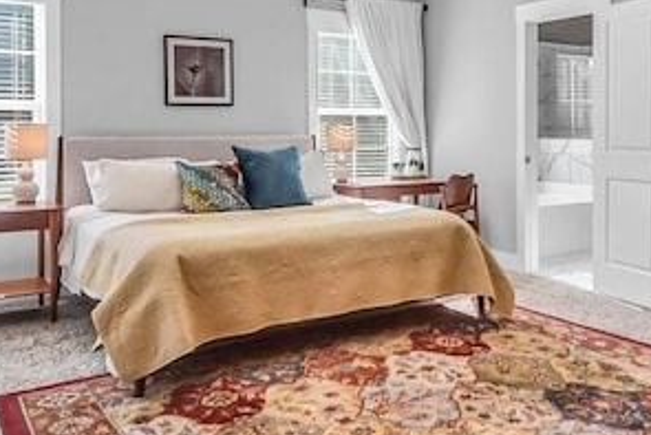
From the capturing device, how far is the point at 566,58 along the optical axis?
772cm

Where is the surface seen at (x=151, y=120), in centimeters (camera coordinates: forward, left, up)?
(524, 125, 73)

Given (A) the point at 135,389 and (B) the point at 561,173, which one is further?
(B) the point at 561,173

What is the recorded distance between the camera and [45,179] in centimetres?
494

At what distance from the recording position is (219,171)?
185 inches

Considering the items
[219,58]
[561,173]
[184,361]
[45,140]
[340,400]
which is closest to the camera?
[340,400]

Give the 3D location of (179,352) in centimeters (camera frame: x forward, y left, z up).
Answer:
(317, 60, -55)

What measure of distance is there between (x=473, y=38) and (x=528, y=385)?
11.5 feet

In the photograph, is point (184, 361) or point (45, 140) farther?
point (45, 140)

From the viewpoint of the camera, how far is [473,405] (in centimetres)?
293

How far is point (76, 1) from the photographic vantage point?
4886mm

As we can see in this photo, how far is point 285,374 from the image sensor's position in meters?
3.42

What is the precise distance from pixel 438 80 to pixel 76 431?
437 cm

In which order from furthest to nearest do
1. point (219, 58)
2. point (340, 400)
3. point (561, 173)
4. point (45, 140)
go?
point (561, 173) → point (219, 58) → point (45, 140) → point (340, 400)

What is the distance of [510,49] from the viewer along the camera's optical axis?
5.41 metres

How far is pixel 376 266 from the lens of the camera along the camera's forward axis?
377 centimetres

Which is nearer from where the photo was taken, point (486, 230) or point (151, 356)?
point (151, 356)

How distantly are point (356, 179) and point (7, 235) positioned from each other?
2.71 m

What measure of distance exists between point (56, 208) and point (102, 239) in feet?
2.45

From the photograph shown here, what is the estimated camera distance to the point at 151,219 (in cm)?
402

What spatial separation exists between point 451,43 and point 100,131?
118 inches

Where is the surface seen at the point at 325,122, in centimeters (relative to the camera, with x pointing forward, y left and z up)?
(601, -1, 83)

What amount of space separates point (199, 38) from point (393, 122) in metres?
1.87
